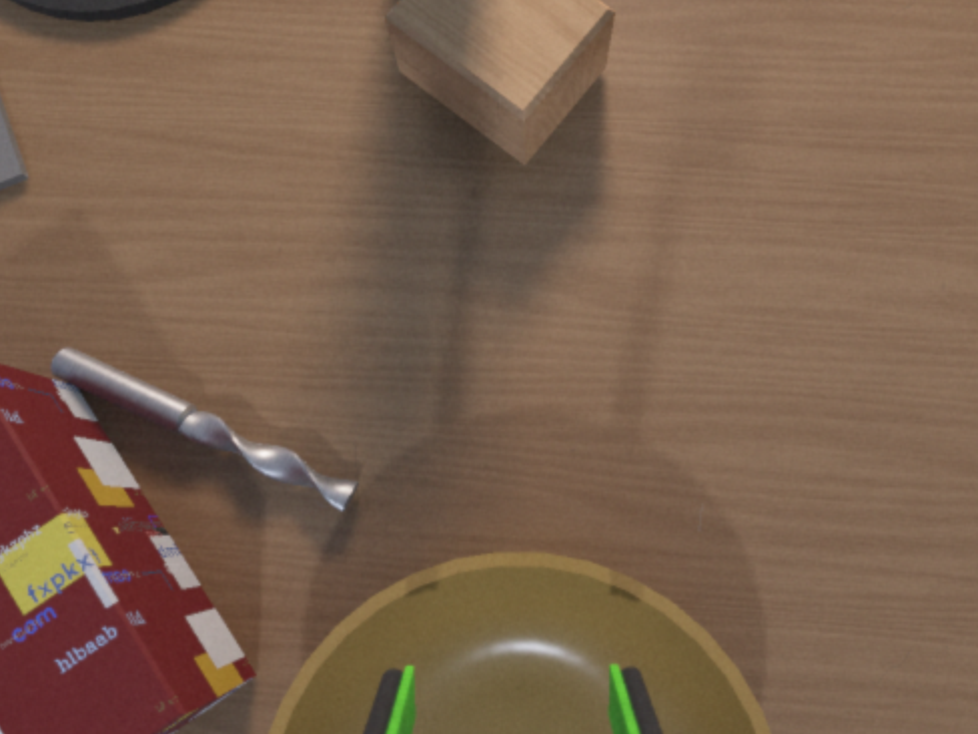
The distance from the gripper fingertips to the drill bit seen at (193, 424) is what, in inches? 4.2in
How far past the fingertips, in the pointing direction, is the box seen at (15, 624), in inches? 0.4in
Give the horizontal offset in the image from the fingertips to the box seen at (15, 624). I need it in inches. left: 4.0in
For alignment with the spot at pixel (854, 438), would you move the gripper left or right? right
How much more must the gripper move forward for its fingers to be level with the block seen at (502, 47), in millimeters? 61mm
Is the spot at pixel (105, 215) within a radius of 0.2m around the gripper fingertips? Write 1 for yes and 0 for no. 1
